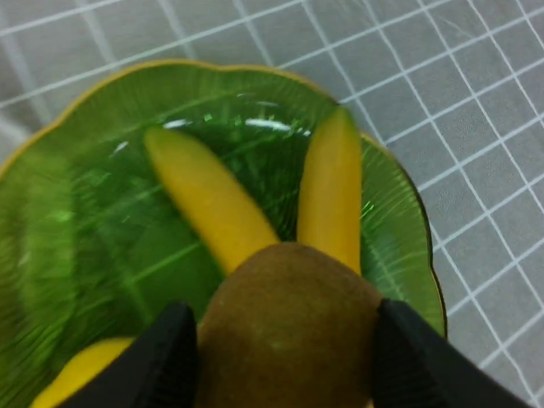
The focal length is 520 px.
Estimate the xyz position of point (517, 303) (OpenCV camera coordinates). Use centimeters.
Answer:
(16.8, 6.8, 35.5)

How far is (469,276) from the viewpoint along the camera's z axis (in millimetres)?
347

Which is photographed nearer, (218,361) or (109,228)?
(218,361)

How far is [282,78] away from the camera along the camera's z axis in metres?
0.28

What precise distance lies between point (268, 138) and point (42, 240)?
0.13 meters

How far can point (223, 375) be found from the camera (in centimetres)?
10.5

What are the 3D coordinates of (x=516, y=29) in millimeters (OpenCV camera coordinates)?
(203, -145, 435)

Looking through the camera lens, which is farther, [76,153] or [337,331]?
[76,153]

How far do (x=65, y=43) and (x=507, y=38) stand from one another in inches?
13.33

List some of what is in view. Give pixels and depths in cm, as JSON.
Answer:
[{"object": "plate", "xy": [49, 239], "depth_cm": 25.3}, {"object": "kiwi", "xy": [285, 331], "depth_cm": 10.3}]

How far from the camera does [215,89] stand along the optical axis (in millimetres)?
279

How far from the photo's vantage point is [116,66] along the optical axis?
304mm

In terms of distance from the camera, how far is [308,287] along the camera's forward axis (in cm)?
10.9

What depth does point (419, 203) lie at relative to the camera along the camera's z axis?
30.8 cm

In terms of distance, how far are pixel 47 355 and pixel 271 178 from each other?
0.499 ft

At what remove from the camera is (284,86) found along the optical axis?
28.7cm

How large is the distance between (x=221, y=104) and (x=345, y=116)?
6.9 centimetres
